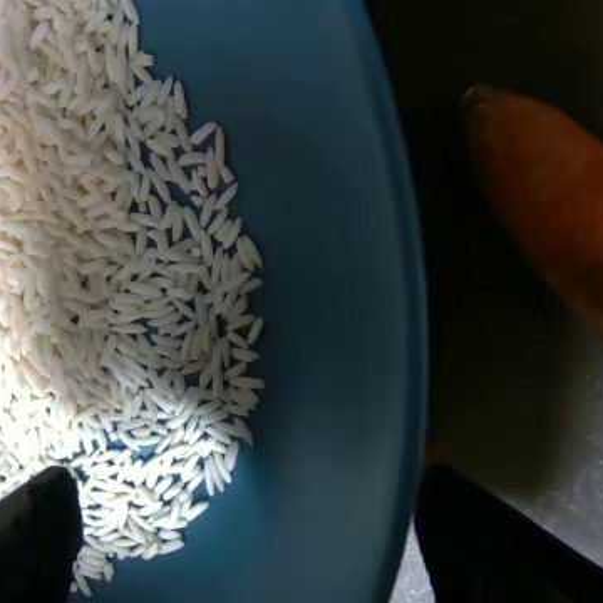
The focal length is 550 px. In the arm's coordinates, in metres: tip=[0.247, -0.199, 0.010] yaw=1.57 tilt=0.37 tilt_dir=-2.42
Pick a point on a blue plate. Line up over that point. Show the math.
Blue plate: at (295, 538)
Spot straight below the gripper: (252, 466)
Offset right in the image ≈ 0.010 m
Offset up in the image ≈ -0.007 m
Image right, in the arm's axes = (cos(yaw), sin(yaw)) = (cos(1.57), sin(1.57)) = (0.001, 1.000)
Image up, in the arm's axes = (-sin(yaw), cos(yaw)) = (-1.000, 0.001)
Move = offset right × image right + offset up × image up = 0.010 × (0.001, 1.000) + (-0.007) × (-1.000, 0.001) = (0.007, 0.010) m
Target = tip + move = (0.247, -0.199) + (0.007, 0.010) = (0.254, -0.189) m
Length of the move = √(0.007² + 0.010²) = 0.012 m
Lined up before the move (within 0.02 m)? 0.012 < 0.02, so yes
